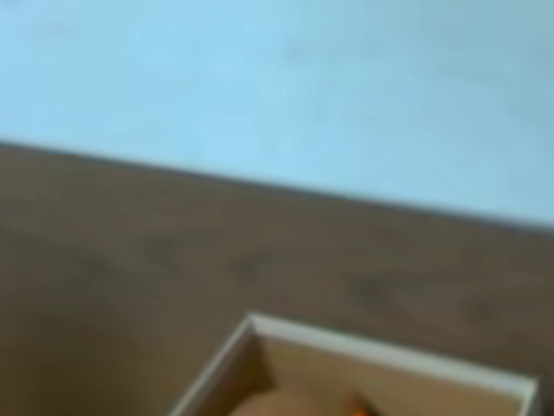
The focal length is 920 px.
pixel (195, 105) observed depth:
84.3 cm.
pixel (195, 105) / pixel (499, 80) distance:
29.1 cm.
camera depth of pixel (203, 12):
77.1 cm.
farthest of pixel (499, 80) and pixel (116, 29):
Pixel (116, 29).
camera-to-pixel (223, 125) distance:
84.1 cm.
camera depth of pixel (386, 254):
75.2 cm.
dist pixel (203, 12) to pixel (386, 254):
24.5 cm.
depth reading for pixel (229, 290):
76.3 cm.
